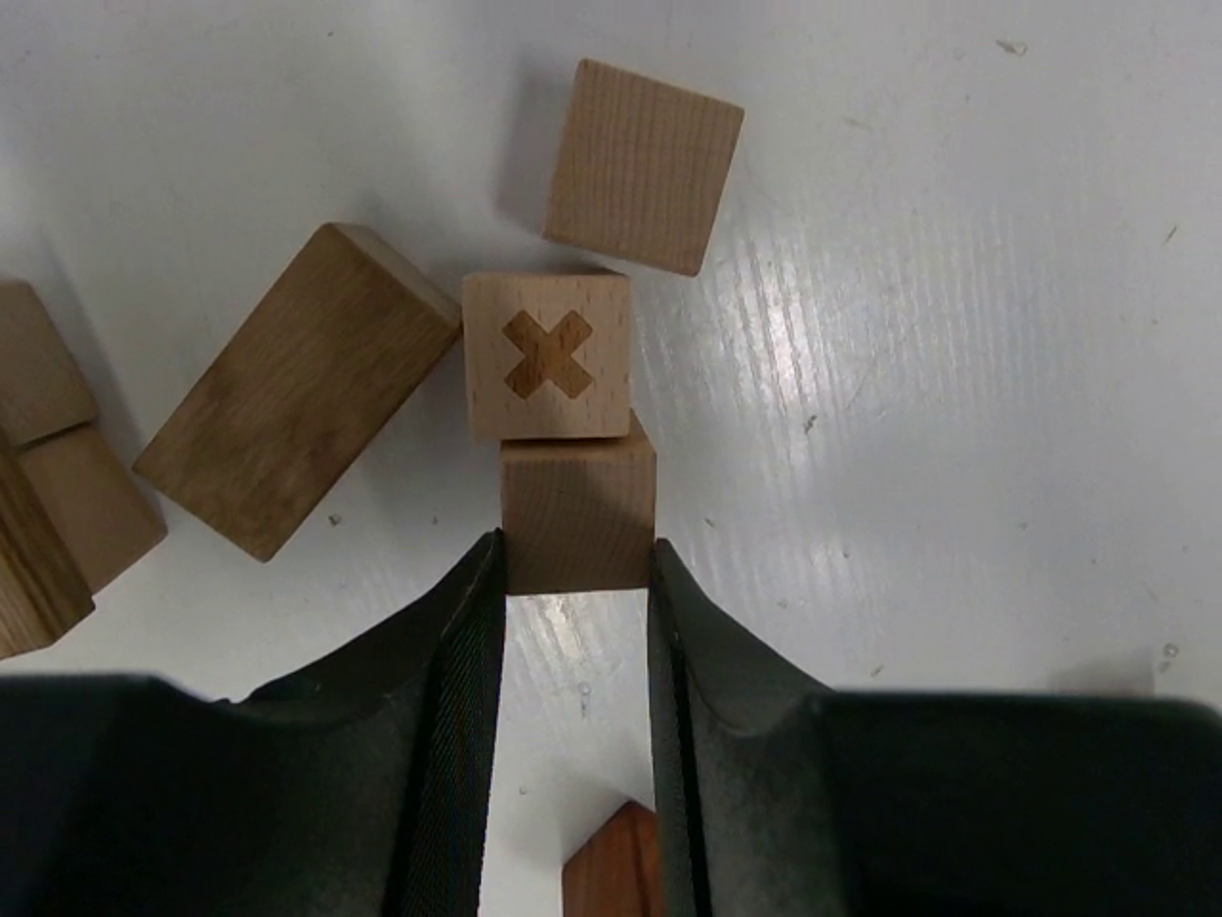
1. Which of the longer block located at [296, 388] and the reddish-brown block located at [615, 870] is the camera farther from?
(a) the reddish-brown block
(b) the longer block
(a) the reddish-brown block
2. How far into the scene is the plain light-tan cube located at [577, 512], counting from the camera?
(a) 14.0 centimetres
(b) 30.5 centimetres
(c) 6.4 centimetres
(a) 14.0 centimetres
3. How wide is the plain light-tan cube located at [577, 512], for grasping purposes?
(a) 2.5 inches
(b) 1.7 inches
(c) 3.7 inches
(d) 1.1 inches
(d) 1.1 inches
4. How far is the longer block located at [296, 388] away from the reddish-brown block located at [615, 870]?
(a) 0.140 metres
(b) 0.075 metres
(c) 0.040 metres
(a) 0.140 metres
